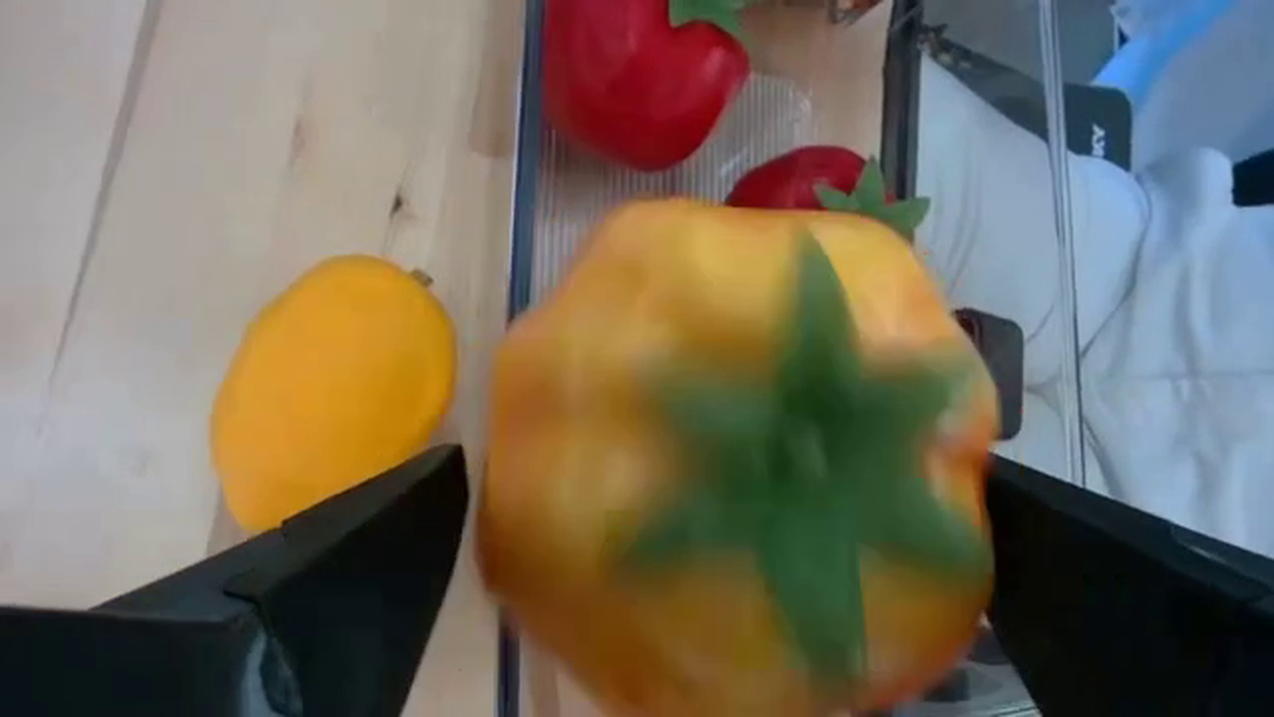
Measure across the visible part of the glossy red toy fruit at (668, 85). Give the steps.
Real size ≈ 6.0 cm
Endpoints: (544, 85), (741, 85)
Size in the image = 741 - 544 = 197 px
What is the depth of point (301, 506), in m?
0.155
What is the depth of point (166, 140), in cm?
18.6
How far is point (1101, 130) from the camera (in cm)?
63.0
